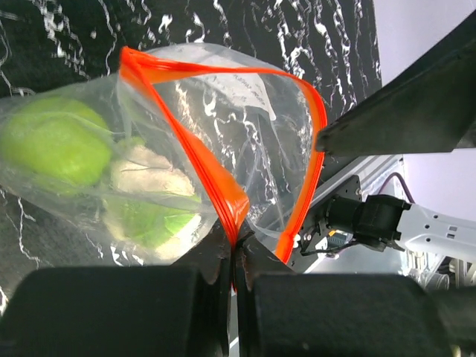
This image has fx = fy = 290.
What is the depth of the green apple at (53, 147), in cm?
28.0
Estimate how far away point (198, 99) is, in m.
0.367
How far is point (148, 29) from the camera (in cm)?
31.7
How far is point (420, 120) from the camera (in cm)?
12.7
